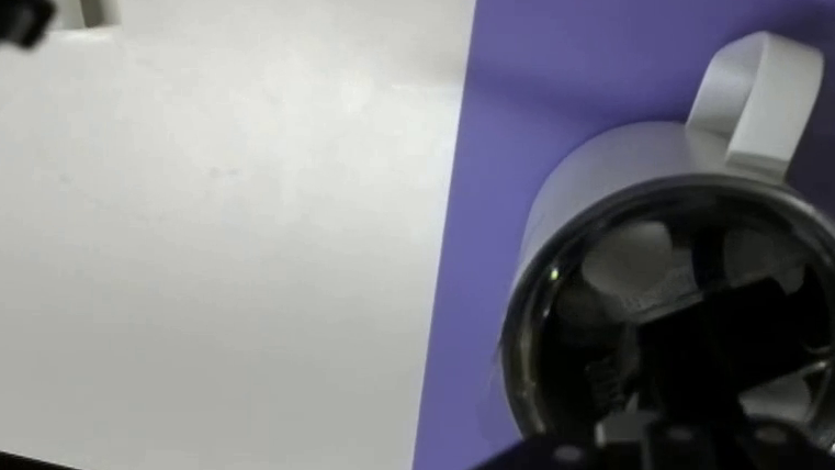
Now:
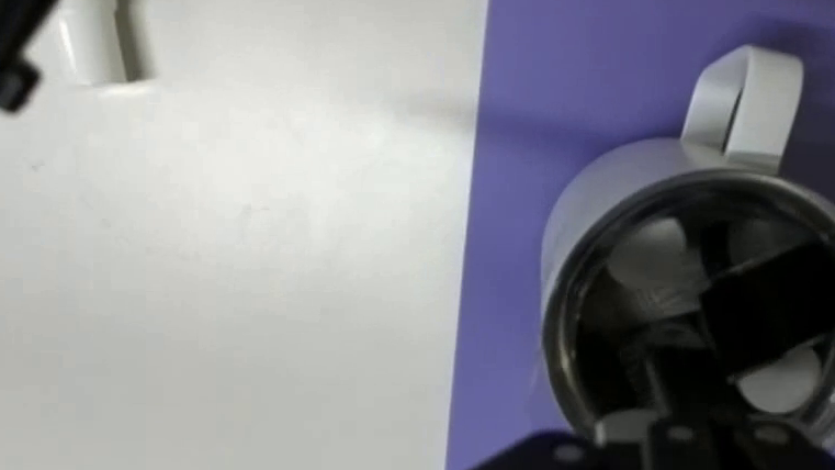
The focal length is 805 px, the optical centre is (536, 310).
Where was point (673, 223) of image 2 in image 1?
[659, 228]
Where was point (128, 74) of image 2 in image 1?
[88, 18]
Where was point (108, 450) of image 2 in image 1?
[64, 415]
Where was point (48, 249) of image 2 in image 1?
[3, 202]
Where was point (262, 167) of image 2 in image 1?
[231, 127]
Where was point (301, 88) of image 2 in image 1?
[275, 44]
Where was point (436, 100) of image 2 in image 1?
[421, 66]
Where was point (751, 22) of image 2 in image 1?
[773, 1]
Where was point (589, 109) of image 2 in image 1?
[587, 85]
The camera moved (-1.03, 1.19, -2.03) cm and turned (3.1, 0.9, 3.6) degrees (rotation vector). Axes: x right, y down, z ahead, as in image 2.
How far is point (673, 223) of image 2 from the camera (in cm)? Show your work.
Same point in image 1: (659, 228)
Lens distortion: small
Without the rotation = (659, 228) rotated by (-3.1, -0.9, -3.6) degrees = (642, 265)
Disparity in y = 265 - 223 = 42 px
Pixels from centre = 265 - 310 = -45 px
Depth = (focal length * move down - pixels from centre * move ahead) / disparity = (805 * 1.19 - (-45) * (-2.03)) / 42 = (957.95 - 91.35) / 42 = 866.6 / 42 = 20.6 cm
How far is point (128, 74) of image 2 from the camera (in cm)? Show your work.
Same point in image 1: (88, 18)
Lens distortion: small
Without the rotation = (88, 18) rotated by (-3.1, -0.9, -3.6) degrees = (63, 93)
Disparity in x = 63 - 128 = -65 px
Pixels from centre = 63 - 536 = -473 px
Depth = (focal length * move right - pixels from centre * move ahead) / disparity = (805 * (-1.03) - (-473) * (-2.03)) / (-65) = (-829.15 - 960.19) / (-65) = -1789.34 / (-65) = 27.5 cm
